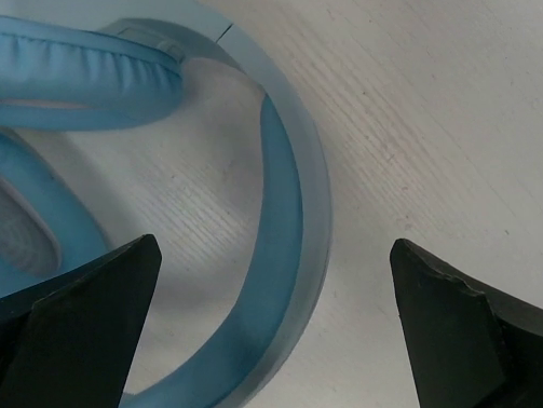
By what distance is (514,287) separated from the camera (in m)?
0.245

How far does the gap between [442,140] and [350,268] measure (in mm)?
89

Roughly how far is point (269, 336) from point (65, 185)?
6.41 inches

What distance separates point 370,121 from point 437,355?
5.89 inches

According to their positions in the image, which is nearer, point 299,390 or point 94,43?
point 94,43

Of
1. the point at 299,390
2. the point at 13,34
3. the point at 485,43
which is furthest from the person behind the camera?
the point at 299,390

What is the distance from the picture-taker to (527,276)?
243 millimetres

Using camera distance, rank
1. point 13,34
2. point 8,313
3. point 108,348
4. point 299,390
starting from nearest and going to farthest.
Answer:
point 8,313 → point 108,348 → point 13,34 → point 299,390

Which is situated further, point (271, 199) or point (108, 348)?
point (271, 199)

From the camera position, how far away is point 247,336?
152 millimetres

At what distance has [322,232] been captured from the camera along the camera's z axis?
0.467 ft

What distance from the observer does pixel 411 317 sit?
0.417ft

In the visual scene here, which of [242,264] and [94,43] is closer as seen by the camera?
[94,43]

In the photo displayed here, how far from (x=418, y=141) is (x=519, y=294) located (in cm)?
11.3

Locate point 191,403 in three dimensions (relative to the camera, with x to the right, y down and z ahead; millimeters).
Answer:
(-29, 73, 156)

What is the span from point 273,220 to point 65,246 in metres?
0.137

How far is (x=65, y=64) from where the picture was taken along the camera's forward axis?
14.5 centimetres

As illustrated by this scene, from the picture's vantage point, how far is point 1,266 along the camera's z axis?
0.177 metres

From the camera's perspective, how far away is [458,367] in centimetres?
9.2

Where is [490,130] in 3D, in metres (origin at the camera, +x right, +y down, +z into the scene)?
(0.121, -0.041, 0.226)

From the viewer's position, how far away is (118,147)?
0.239 metres

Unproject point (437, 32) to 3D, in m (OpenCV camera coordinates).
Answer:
(0.087, -0.090, 0.216)

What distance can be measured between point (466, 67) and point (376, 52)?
49 mm
